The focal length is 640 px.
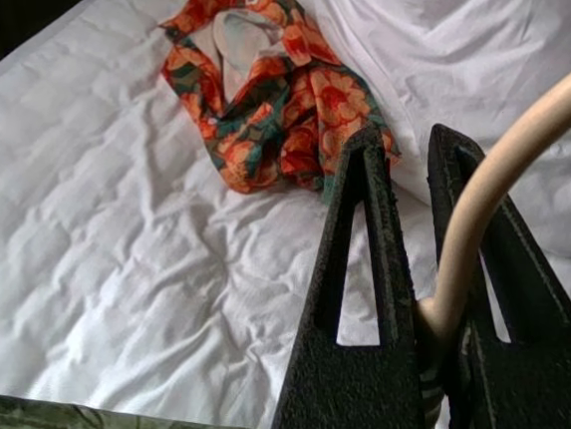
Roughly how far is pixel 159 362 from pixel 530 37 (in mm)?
585

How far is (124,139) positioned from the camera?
2.961ft

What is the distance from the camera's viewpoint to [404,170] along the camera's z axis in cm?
88.1

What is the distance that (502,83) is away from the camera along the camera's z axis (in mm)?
794

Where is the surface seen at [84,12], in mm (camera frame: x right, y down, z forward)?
(-320, -325, 1056)

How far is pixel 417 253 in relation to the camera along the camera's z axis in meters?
0.87

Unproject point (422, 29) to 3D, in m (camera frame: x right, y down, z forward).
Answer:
(0.183, -0.248, 0.836)

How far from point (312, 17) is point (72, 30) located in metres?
0.38

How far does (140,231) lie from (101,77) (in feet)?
0.91

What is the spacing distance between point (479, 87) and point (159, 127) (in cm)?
44.4

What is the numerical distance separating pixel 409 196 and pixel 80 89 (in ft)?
1.62

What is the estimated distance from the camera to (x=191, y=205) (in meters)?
0.86

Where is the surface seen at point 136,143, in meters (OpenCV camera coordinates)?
(-0.201, -0.098, 0.904)

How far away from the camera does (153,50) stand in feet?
3.32

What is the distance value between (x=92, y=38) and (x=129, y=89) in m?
0.12

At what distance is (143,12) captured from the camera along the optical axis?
1.06m

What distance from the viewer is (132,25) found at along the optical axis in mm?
1039

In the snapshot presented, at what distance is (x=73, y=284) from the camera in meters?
0.77
